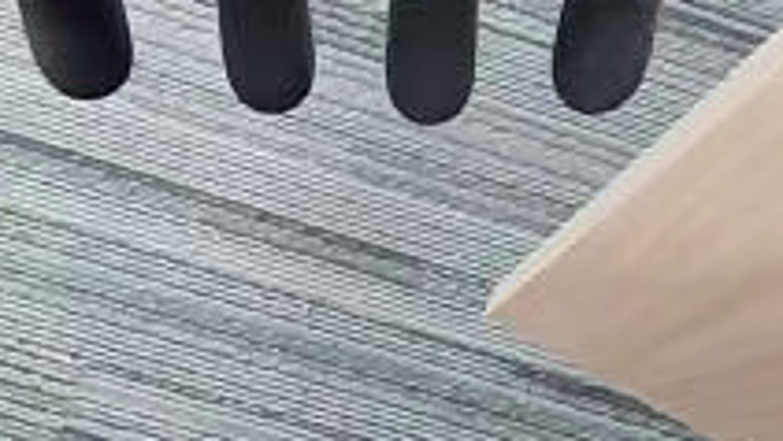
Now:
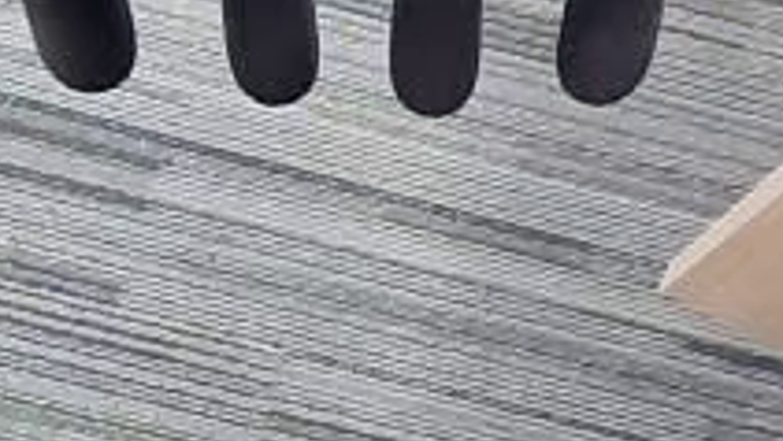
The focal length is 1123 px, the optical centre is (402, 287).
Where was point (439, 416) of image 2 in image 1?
[249, 438]
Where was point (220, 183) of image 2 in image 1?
[22, 174]
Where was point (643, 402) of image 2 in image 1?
[468, 429]
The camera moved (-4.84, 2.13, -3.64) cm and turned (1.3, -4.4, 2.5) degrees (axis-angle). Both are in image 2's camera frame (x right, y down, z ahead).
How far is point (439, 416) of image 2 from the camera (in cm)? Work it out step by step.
Match in image 1: (249, 438)
Lens distortion: small
With the camera's turn undone = (249, 438) rotated by (-1.3, 4.4, -2.5) degrees = (343, 467)
Shift in x = 343 - 439 = -96 px
Pixels from centre = 343 - 402 = -59 px
Depth = (focal length * move right - pixels from centre * move ahead) / shift = (1123 * (-4.84) - (-59) * (-3.64)) / (-96) = (-5435.32 - 214.76) / (-96) = -5650.08 / (-96) = 58.9 cm
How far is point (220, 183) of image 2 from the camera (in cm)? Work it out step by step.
Match in image 1: (22, 174)
Lens distortion: small
With the camera's turn undone = (22, 174) rotated by (-1.3, 4.4, -2.5) degrees = (113, 216)
Shift in x = 113 - 220 = -107 px
Pixels from centre = 113 - 402 = -289 px
Depth = (focal length * move right - pixels from centre * move ahead) / shift = (1123 * (-4.84) - (-289) * (-3.64)) / (-107) = (-5435.32 - 1051.96) / (-107) = -6487.28 / (-107) = 60.6 cm
